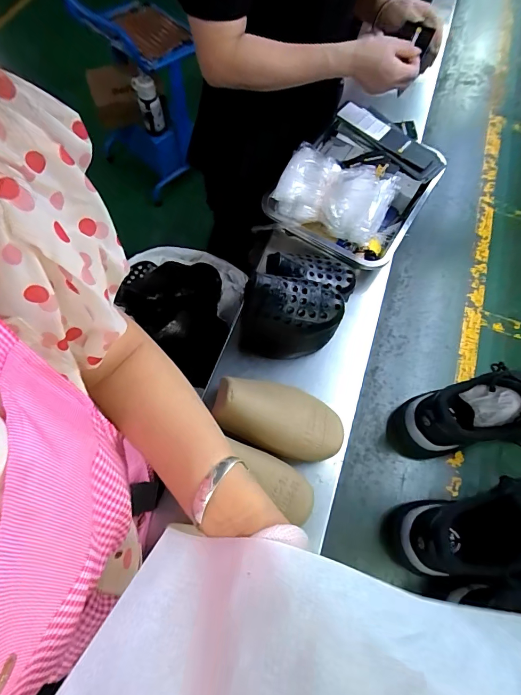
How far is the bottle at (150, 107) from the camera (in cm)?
140.0
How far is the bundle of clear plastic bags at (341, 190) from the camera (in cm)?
66.7
